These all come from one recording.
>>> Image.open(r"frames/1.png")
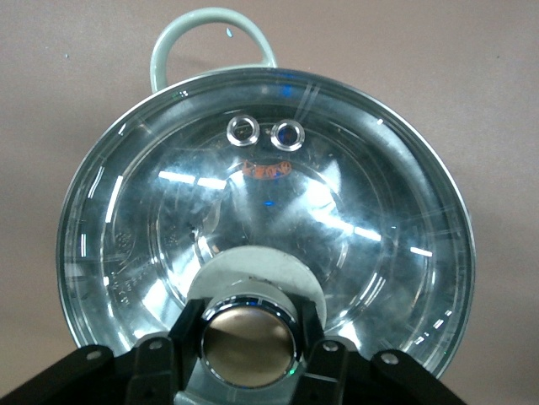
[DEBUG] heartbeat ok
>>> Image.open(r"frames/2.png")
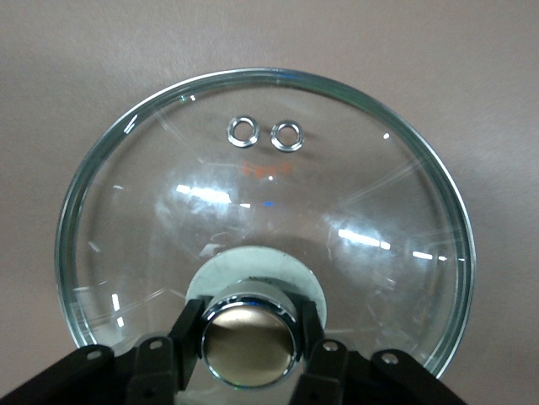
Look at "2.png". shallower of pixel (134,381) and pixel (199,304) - pixel (134,381)
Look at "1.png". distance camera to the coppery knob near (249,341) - 13.2 centimetres
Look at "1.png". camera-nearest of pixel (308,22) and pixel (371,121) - pixel (371,121)
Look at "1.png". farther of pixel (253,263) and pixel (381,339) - pixel (381,339)
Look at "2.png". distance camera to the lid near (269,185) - 17.4 centimetres
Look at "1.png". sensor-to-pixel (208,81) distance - 16.3 centimetres
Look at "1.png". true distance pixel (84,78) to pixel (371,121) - 27.0 centimetres
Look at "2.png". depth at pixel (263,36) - 17.0 centimetres
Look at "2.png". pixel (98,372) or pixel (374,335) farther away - pixel (374,335)
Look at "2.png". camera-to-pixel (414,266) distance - 17.9 centimetres
